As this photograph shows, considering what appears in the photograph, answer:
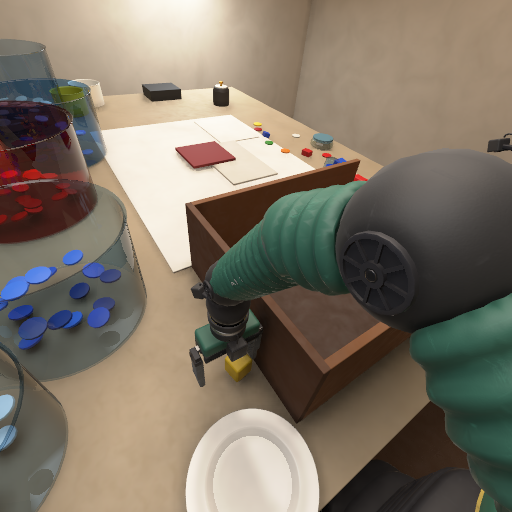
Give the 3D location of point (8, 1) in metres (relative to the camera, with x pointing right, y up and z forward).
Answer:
(-1.840, 1.892, 2.115)

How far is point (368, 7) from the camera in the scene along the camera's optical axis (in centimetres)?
284.3

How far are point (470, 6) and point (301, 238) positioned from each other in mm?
3256

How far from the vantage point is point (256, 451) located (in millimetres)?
557

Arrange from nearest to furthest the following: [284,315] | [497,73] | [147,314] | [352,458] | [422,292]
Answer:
1. [422,292]
2. [284,315]
3. [352,458]
4. [147,314]
5. [497,73]

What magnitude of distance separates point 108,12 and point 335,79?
2.429 m

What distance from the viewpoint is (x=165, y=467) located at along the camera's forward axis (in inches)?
20.93

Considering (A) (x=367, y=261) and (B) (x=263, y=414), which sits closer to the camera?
(A) (x=367, y=261)

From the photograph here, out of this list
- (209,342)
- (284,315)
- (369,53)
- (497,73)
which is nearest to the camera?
(209,342)

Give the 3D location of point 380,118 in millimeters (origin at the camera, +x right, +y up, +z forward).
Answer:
(1364, 1506, 3116)

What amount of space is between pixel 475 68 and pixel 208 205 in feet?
9.273

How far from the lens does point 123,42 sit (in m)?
2.624

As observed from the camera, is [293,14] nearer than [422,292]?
No

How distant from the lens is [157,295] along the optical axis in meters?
0.817

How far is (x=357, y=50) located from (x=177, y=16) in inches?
74.25

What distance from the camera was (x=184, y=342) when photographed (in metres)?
0.718

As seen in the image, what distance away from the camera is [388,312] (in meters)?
0.126

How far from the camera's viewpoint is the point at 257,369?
68.2 centimetres

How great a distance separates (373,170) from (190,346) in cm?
133.6

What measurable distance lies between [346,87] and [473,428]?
3.936m

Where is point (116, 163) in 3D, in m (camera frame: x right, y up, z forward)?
(-0.659, 0.437, 1.344)

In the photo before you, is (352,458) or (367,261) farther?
(352,458)

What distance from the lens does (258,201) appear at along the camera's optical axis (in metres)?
0.868
